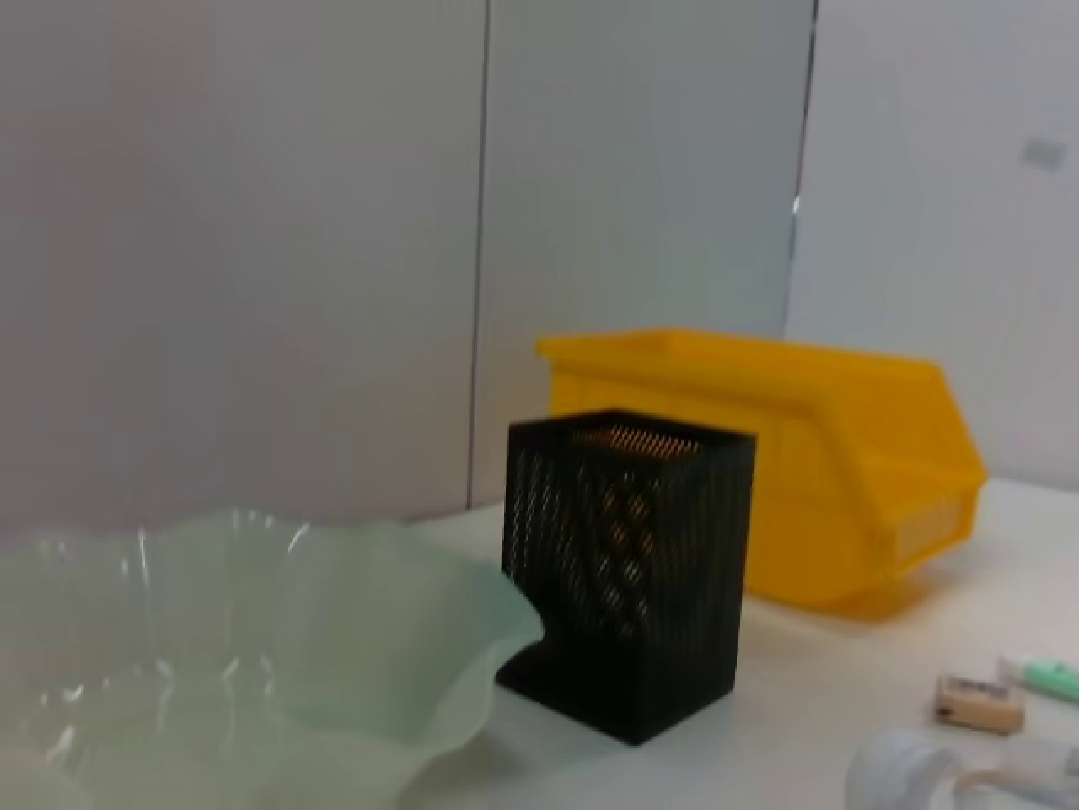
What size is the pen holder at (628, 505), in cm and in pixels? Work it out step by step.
Actual size ≈ 13.4 cm
Edges: (606, 731), (635, 415)
Size in pixels = √((635 − 606)² + (731 − 415)²) = 317 px
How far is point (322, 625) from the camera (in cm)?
41.9
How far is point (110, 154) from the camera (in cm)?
45.9
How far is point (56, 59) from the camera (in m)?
0.435
